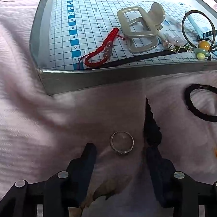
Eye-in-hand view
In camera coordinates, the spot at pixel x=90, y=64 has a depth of 0.144 m.
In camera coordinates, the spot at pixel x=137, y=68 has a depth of 0.121 m.
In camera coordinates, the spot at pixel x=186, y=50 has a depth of 0.164 m.
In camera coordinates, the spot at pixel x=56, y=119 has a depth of 0.113 m.
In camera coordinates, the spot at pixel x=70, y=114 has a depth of 0.120 m.
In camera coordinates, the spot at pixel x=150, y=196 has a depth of 0.089 m.
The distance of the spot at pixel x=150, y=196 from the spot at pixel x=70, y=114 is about 0.089 m.
